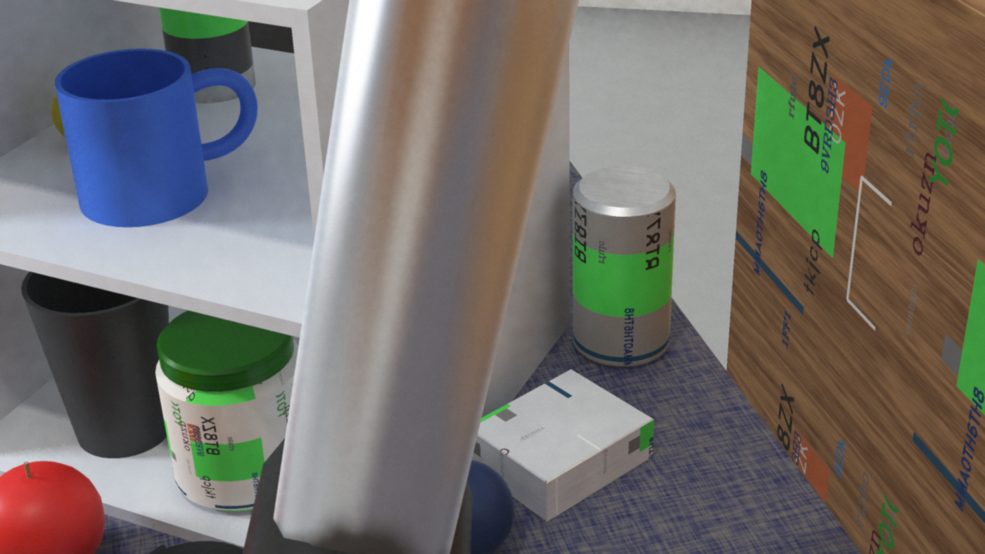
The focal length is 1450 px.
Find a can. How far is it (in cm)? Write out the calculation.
Position in the image: (623, 265)
Opposite edges: (624, 166), (624, 367)
Span in the image = 367 − 166 = 201 px
Actual span ≈ 13.3 cm
Depth = focal length × actual span ÷ span in the image = 1450 × 13.3 ÷ 201 = 95.9 cm
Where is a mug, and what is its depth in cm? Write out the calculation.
Position in the image: (143, 134)
Opposite edges: (68, 150), (257, 113)
Span in the image = √((257 − 68)² + (150 − 113)²) = 193 px
Actual span ≈ 10.8 cm
Depth = focal length × actual span ÷ span in the image = 1450 × 10.8 ÷ 193 = 81.1 cm
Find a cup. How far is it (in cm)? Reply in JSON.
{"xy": [101, 362], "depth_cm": 84.1}
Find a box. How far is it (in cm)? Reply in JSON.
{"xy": [563, 443], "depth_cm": 85.4}
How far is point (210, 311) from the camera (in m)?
0.733
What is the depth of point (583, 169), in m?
2.708
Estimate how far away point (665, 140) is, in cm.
279.9
